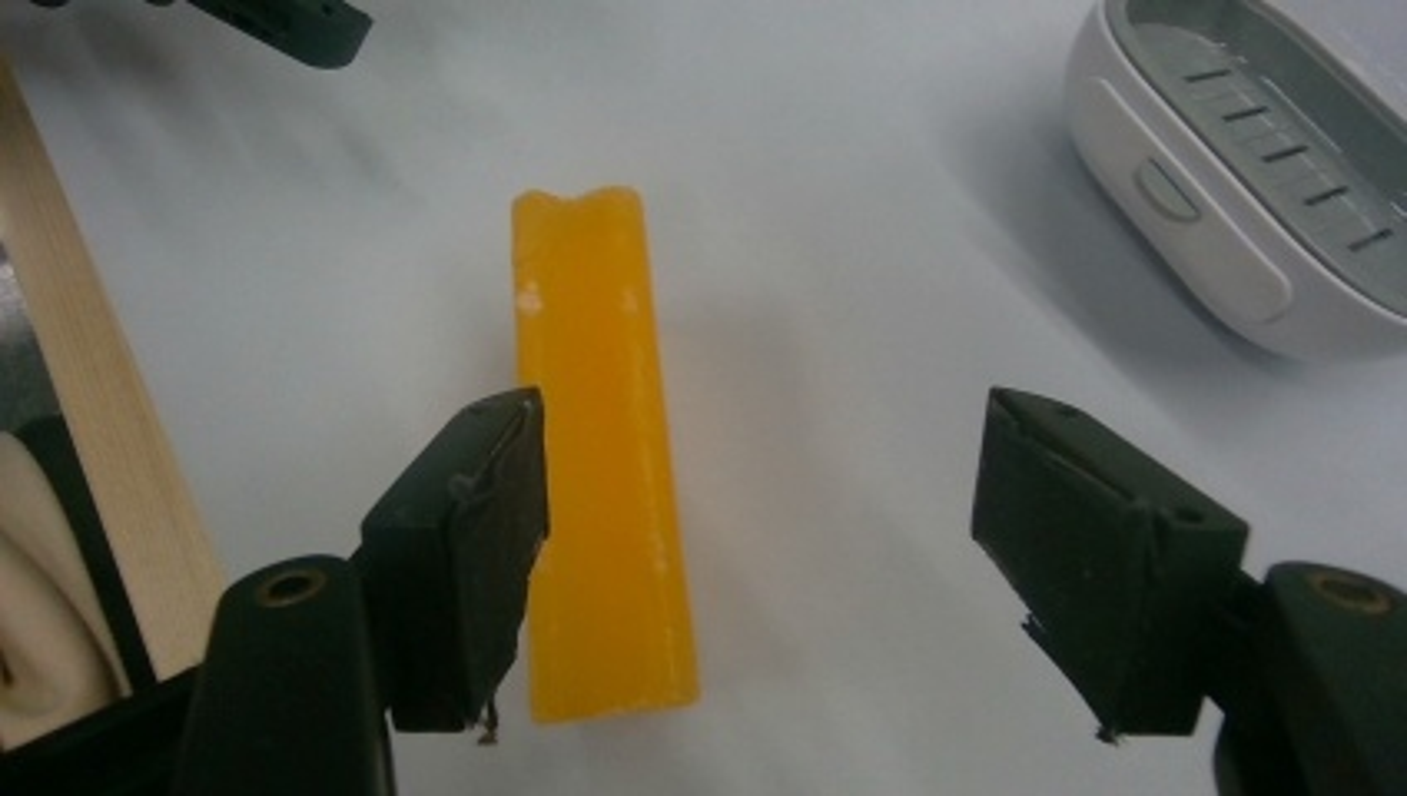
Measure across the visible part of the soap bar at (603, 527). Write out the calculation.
Real size ≈ 10.1 cm
Opposite edges: (583, 197), (615, 710)
Size in pixels = √((615 - 583)² + (710 - 197)²) = 514 px
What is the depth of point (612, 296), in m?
0.145
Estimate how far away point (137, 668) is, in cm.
23.8
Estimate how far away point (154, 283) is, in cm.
21.6
